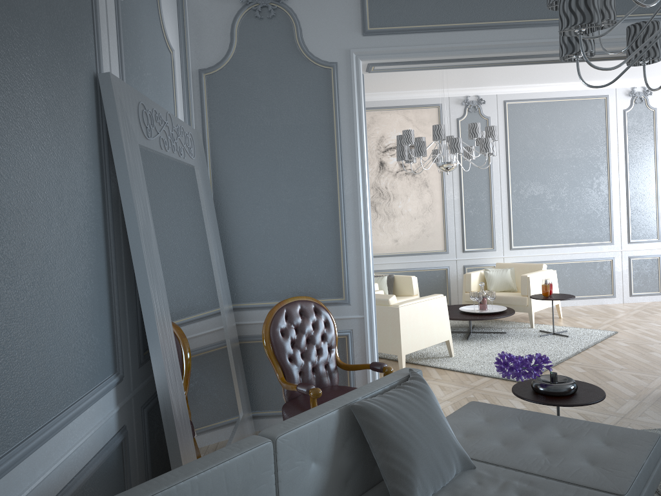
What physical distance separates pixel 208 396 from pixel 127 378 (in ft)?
1.78

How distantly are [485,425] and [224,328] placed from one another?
57.1 inches

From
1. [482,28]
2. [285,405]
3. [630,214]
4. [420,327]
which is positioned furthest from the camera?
[630,214]

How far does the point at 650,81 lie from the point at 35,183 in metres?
7.46

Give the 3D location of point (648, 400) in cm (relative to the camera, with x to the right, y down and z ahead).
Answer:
(202, 103, 363)

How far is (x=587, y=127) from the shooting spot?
23.1 ft

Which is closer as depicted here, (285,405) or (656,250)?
(285,405)

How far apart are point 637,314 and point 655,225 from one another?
137cm

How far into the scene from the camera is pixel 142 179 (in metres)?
2.07

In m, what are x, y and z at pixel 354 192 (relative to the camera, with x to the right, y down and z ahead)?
(0.14, -0.27, 3.42)

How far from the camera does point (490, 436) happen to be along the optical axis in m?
2.27

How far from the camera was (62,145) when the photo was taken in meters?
1.64

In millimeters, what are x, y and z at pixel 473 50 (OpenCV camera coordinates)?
(852, -1119, 3409)

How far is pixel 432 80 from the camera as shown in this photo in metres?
6.45

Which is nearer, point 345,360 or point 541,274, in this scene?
point 345,360

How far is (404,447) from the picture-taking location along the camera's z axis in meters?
1.77

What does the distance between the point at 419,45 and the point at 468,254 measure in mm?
4114

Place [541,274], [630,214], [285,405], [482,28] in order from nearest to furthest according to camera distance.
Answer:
[285,405], [482,28], [541,274], [630,214]

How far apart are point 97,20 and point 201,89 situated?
1.46 metres

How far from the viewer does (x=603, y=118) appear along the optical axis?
7.05 metres

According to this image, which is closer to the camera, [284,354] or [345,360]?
[284,354]

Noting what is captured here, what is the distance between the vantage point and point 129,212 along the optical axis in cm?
191

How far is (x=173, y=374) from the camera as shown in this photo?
2.03 m
